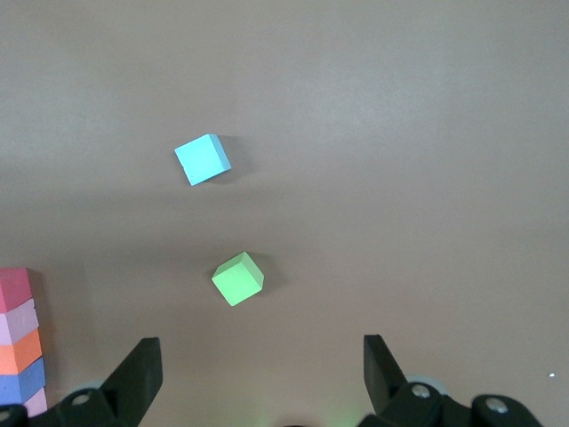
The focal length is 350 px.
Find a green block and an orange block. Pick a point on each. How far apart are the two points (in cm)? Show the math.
Green block: pixel (237, 277), depth ≈ 56.1 cm
Orange block: pixel (16, 356), depth ≈ 60.3 cm
Difference across the image ≈ 42.4 cm
Depth difference = 60.3 - 56.1 = 4.2 cm
Total distance = sqrt(difference across the image^2 + depth difference^2) = sqrt(42.4^2 + 4.2^2) = 42.6 cm
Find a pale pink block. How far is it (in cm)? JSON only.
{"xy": [19, 322], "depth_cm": 60.7}
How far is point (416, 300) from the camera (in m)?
0.628
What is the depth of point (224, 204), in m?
0.597
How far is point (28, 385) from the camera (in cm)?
63.4
